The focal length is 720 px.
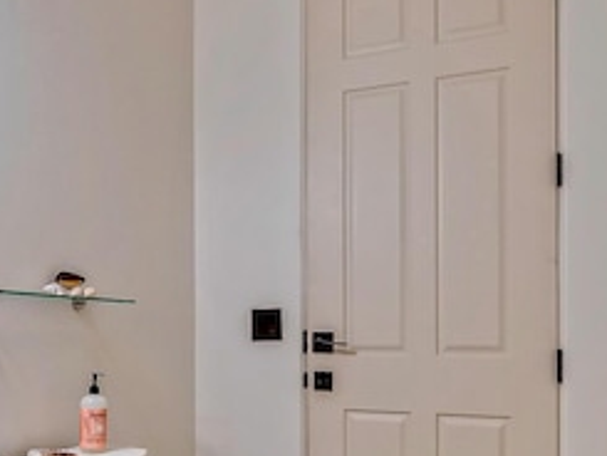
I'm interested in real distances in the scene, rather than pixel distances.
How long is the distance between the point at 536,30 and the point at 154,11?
3.96ft

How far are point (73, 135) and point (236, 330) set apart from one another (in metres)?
0.94

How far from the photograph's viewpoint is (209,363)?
255cm

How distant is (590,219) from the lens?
2290mm

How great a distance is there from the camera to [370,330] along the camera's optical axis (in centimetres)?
244

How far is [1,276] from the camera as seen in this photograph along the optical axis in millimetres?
1602

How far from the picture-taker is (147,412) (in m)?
2.20

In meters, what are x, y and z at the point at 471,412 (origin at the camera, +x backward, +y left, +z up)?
(-2.30, -0.52, -0.59)

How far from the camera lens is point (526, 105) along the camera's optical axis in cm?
241

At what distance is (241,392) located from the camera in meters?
2.50

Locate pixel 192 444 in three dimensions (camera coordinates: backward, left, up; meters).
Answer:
(-2.48, 0.40, -0.78)

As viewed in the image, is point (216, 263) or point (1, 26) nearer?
point (1, 26)

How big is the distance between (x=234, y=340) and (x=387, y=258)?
603mm

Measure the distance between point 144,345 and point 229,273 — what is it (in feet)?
1.59

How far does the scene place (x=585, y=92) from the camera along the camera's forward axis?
236 centimetres

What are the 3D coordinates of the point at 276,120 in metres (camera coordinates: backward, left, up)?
(-2.65, 0.11, 0.37)

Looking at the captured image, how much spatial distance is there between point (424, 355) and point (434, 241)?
1.21 ft

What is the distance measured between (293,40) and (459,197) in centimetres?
81

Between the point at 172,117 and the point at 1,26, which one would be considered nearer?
the point at 1,26

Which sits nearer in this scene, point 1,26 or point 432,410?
point 1,26

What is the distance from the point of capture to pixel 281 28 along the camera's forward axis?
2.70 metres
